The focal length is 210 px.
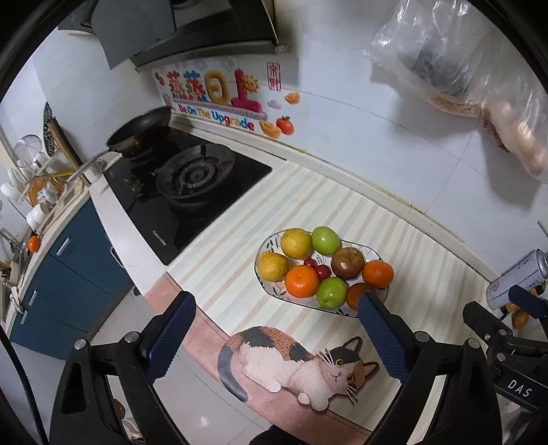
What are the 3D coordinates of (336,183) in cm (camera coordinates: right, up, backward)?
(17.3, 14.0, -56.6)

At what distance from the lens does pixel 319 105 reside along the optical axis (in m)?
0.43

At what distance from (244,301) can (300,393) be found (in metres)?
0.22

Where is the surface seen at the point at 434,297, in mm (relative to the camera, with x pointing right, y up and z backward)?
(371, -150, -369)

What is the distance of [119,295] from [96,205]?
854 mm

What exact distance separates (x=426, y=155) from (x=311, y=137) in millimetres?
304

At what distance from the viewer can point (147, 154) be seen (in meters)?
0.67

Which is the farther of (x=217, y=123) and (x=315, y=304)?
(x=217, y=123)

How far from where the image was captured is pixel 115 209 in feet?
1.89

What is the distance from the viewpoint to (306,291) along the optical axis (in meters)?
0.36

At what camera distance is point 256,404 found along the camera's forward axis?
0.955ft

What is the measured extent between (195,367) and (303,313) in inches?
38.79

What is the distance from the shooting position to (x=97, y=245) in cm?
84.7

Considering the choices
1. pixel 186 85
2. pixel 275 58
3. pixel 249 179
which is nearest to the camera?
pixel 275 58

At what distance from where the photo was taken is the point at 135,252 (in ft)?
1.58

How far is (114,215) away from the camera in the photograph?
1.847ft

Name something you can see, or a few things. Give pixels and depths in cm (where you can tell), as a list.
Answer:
- dark reddish apple [348,263]: 37.3 cm
- silver can [517,277]
- patterned oval plate [265,245]: 44.4 cm
- black pan [140,132]
- gas stove [192,178]: 58.8 cm

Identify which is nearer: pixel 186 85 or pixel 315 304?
pixel 315 304
